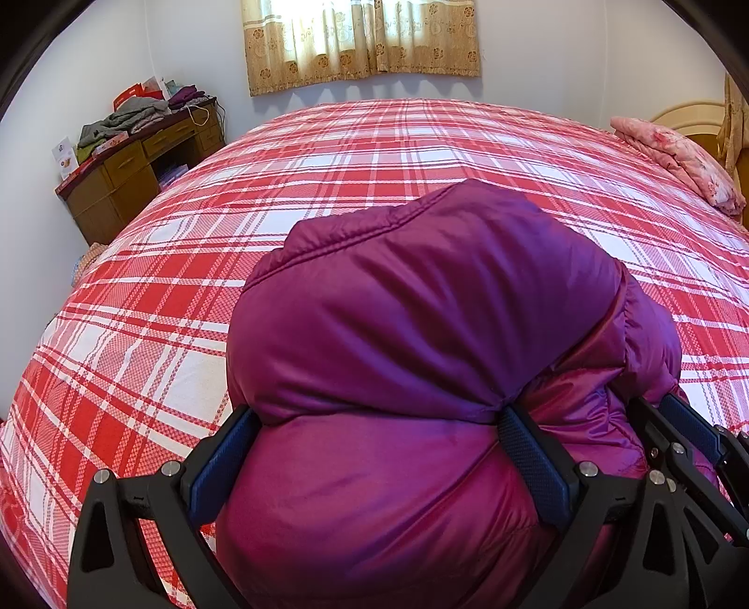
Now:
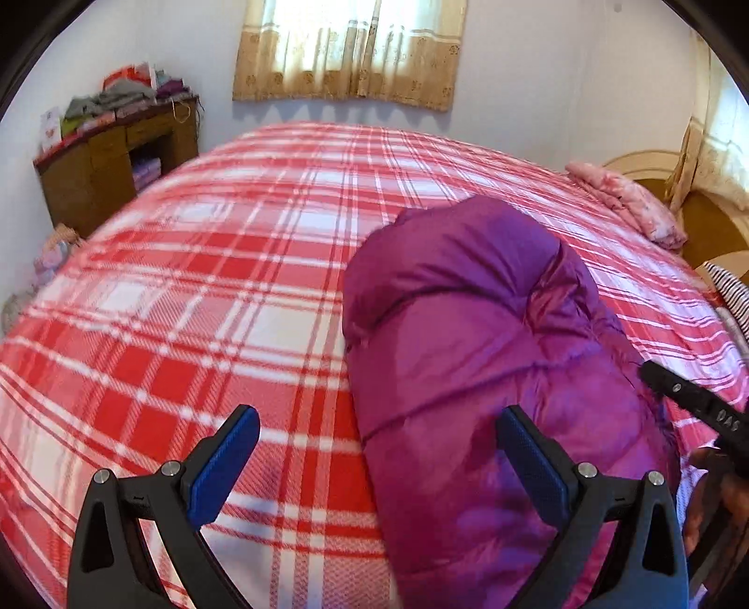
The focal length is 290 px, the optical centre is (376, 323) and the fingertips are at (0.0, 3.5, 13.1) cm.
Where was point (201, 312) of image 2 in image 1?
[136, 361]
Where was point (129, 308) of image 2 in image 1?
[88, 355]
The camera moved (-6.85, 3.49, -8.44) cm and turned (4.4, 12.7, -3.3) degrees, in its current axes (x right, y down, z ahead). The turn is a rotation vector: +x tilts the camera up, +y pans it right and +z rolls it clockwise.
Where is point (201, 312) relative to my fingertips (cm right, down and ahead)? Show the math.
Match in image 1: (136, 361)
Lens distortion: too large to triangulate
Estimated depth ≈ 19.3 cm
Right of the camera ≈ -13.5 cm
Down from the camera ≈ -0.8 cm
Offset = (right, down, depth) − fingertips = (-13.5, -0.8, 19.3) − (0.0, 3.5, 13.1) = (-13.5, -4.3, 6.2) cm
Is that point where the fingertips would close? no
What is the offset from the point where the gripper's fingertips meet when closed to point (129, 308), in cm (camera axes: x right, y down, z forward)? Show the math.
Match in image 1: (88, 355)
Lens distortion: too large to triangulate
Estimated depth ≈ 17.7 cm
Right of the camera ≈ -20.9 cm
Down from the camera ≈ -1.2 cm
Offset = (right, down, depth) − fingertips = (-20.9, -1.2, 17.7) − (0.0, 3.5, 13.1) = (-20.9, -4.7, 4.6) cm
Is that point where the fingertips would close? no
